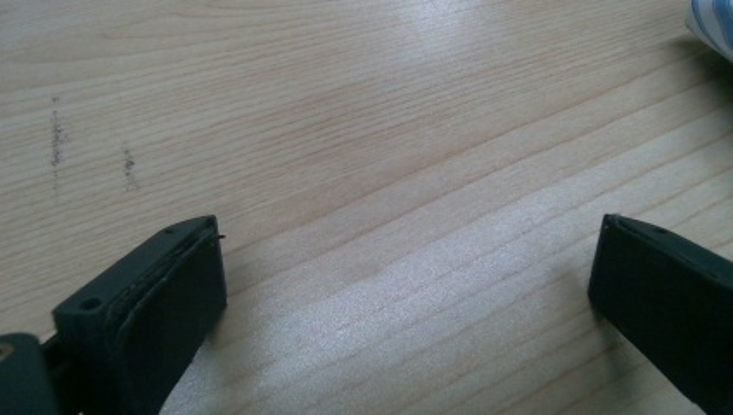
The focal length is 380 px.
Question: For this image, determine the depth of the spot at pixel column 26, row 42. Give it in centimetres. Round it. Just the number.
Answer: 14

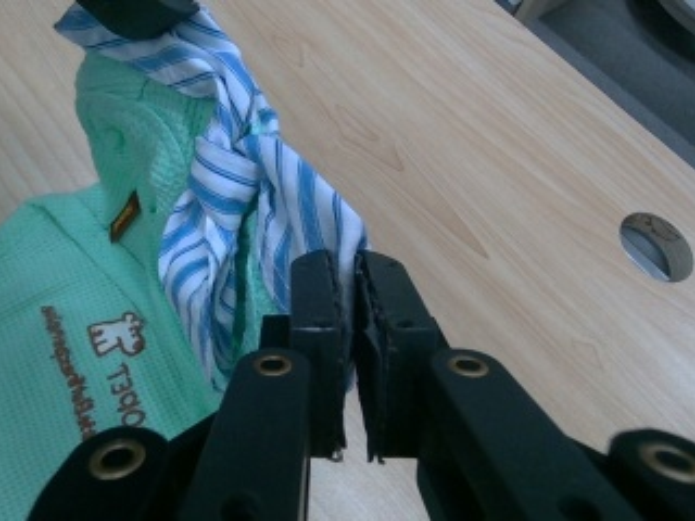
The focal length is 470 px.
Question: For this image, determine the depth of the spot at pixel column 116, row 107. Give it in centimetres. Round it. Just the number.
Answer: 14

